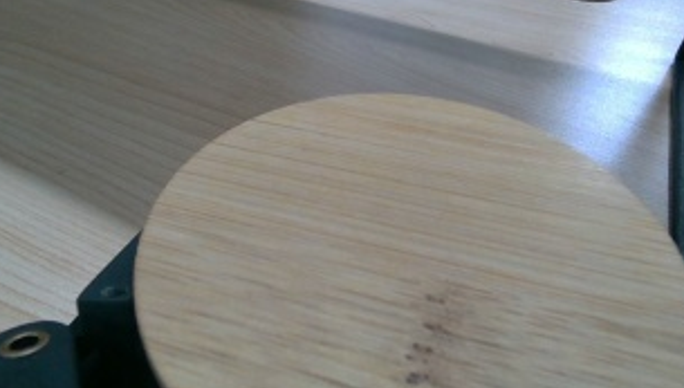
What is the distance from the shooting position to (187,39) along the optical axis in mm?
290

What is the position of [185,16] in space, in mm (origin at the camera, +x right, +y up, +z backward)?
(-102, 115, -316)

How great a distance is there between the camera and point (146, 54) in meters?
0.27

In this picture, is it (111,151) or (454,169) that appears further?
(111,151)

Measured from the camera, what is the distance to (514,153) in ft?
0.28

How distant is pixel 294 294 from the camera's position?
63mm

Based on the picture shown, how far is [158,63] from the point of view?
267 mm

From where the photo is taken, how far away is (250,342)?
0.190ft

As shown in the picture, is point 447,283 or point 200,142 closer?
point 447,283

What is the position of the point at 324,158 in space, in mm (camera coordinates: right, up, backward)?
(-3, 6, -82)

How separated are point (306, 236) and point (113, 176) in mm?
153

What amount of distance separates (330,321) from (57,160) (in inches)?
7.30

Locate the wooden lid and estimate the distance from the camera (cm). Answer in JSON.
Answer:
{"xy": [418, 299], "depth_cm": 6.3}

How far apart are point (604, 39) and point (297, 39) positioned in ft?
0.65

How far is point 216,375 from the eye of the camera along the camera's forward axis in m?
0.06

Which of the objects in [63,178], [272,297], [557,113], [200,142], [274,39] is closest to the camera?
[272,297]

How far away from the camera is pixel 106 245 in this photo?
166mm

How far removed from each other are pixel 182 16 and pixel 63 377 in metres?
0.30
